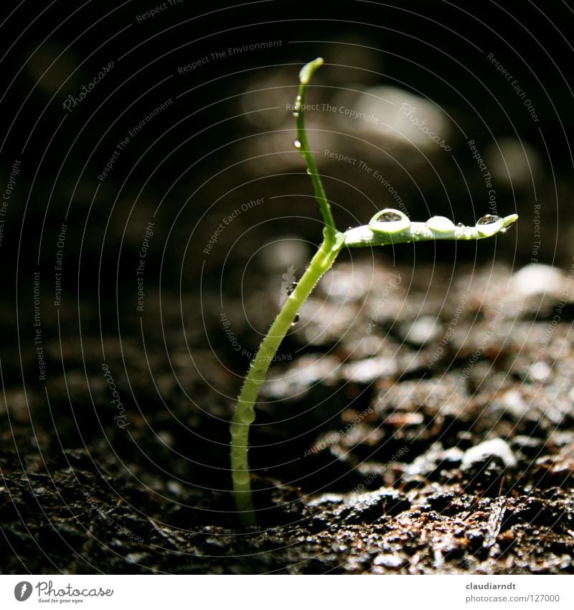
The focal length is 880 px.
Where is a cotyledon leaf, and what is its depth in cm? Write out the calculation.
Position in the image: (421, 230)
Edges: (344, 233), (517, 218)
Size in the image = sqrt((517 - 344)^2 + (233 - 218)^2) = 174 px
Real size: about 1.6 cm
Depth = focal length * real size / size in the image = 880 * 1.6 / 174 = 8.1 cm
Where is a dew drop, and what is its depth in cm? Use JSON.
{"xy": [389, 221], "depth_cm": 8.3}
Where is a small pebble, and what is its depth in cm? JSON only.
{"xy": [488, 451], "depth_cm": 10.2}
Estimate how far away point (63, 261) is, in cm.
15.0
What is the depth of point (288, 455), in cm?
10.7
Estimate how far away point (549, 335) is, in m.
0.125
